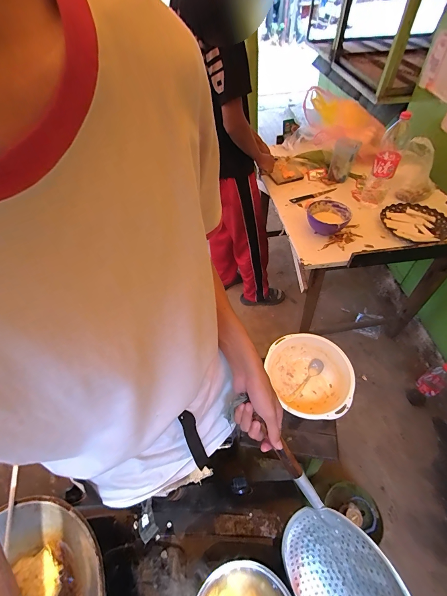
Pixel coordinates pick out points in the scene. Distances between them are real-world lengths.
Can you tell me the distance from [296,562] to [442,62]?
183.4 centimetres

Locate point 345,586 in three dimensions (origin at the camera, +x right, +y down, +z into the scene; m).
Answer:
(0.206, 0.488, 0.465)

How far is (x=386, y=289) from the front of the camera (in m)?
1.725

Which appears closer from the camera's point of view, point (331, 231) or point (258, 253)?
point (331, 231)

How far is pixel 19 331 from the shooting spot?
19.1 cm

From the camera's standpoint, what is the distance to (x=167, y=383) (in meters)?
0.323

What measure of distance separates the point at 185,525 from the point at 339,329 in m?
1.306

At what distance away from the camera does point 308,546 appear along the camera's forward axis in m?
0.496

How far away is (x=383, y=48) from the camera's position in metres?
1.853

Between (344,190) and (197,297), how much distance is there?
3.718ft

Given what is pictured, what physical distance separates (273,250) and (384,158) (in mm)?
1101

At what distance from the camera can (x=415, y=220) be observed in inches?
40.65

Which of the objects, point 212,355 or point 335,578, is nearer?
point 212,355

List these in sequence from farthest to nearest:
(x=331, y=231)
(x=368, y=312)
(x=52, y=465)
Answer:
(x=368, y=312)
(x=331, y=231)
(x=52, y=465)

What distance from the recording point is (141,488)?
42.9cm

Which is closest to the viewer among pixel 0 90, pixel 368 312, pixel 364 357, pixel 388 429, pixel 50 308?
pixel 0 90

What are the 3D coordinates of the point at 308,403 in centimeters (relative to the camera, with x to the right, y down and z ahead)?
(25.5, 31.8, 82.5)

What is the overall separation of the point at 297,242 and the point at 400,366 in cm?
100.7

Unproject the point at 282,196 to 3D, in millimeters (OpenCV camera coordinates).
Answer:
(249, -425, 1157)

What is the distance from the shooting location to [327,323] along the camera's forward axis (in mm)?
1642

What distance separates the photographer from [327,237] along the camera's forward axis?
3.243 ft

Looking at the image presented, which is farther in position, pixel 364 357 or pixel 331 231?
pixel 364 357

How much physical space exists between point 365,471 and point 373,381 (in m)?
0.413
